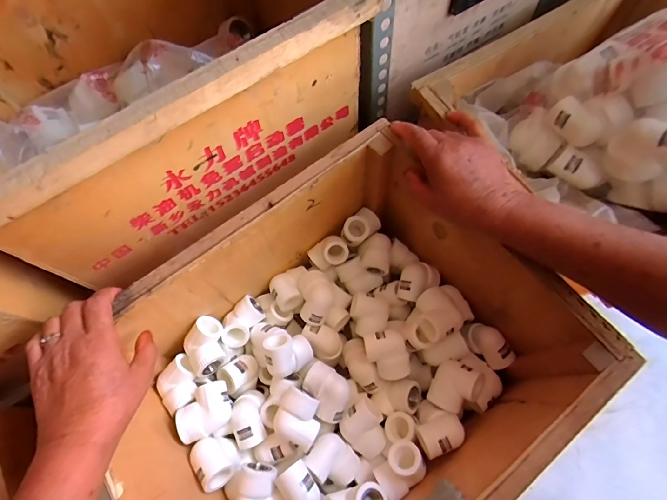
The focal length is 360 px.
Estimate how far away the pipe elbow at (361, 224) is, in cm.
51.2
